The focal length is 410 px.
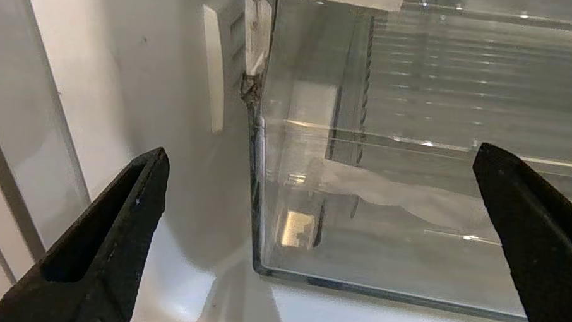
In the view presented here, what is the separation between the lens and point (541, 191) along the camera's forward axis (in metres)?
0.097

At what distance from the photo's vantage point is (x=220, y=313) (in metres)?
0.181

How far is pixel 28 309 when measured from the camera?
6.5 centimetres

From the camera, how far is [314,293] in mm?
187

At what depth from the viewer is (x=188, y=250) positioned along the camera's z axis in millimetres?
182

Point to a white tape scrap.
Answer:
(420, 199)

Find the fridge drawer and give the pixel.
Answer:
(387, 247)

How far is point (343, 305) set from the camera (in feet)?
0.601
